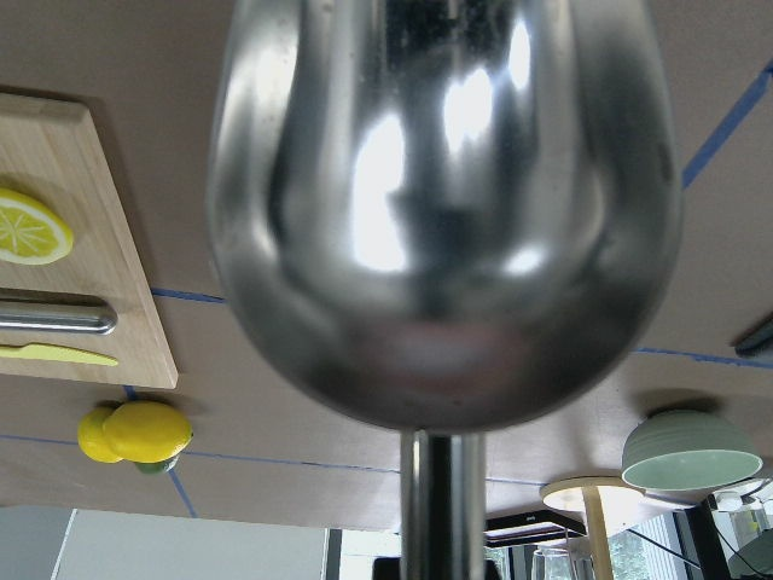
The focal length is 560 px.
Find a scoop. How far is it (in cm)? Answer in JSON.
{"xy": [443, 204], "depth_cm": 7.9}
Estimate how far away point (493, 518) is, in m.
1.009
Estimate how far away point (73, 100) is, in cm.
29.7
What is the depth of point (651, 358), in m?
0.503
